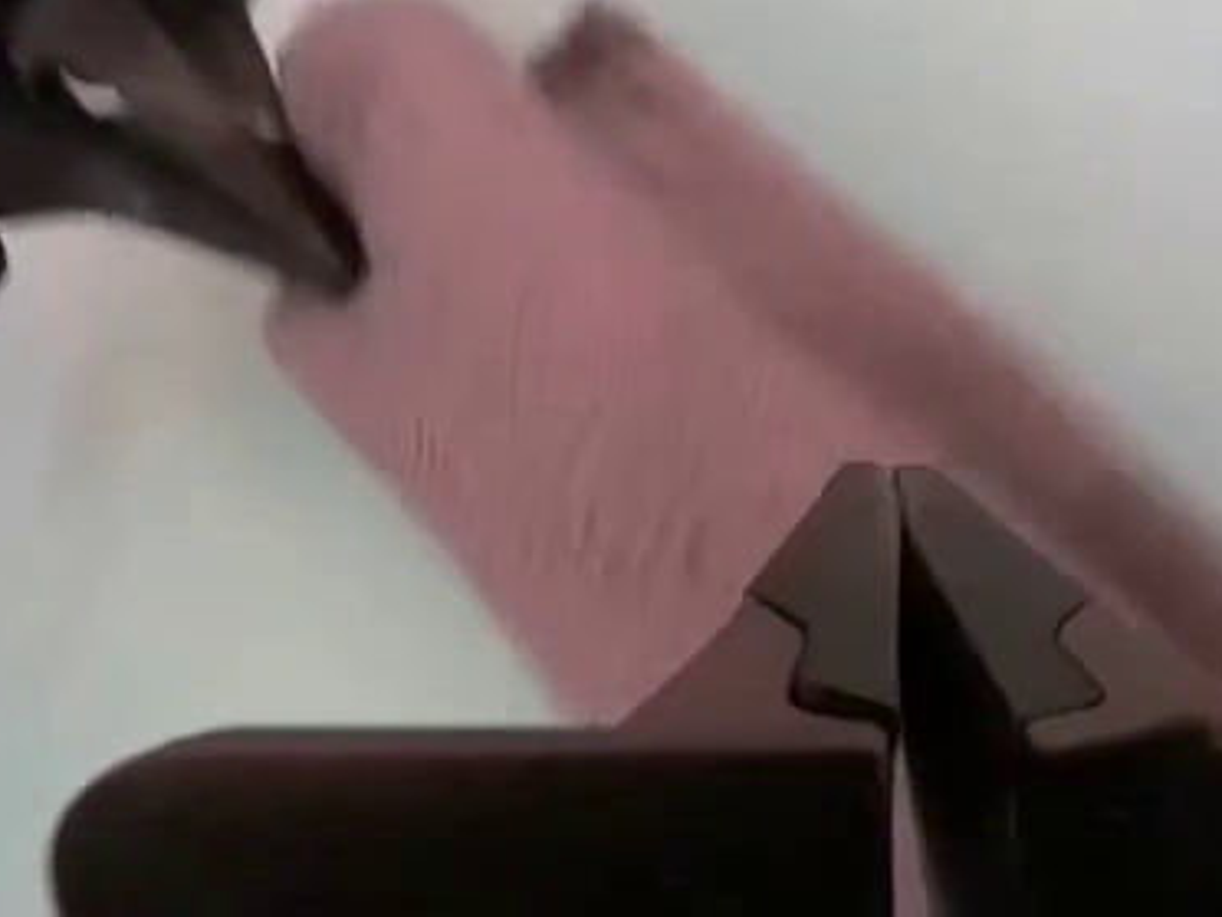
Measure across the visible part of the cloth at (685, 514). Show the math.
True size: about 11.6 cm
Opposite edges: (543, 665), (920, 266)
Size in the image = sqrt((920 - 543)^2 + (665 - 266)^2) = 549 px
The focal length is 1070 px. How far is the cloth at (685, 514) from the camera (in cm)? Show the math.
Distance = focal length * true size / size in the image = 1070 * 11.6 / 549 = 22.6 cm
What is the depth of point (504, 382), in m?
0.246
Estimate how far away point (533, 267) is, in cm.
24.7
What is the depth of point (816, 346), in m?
0.222
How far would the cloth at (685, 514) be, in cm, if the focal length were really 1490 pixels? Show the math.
Distance = focal length * true size / size in the image = 1490 * 11.6 / 549 = 31.5 cm
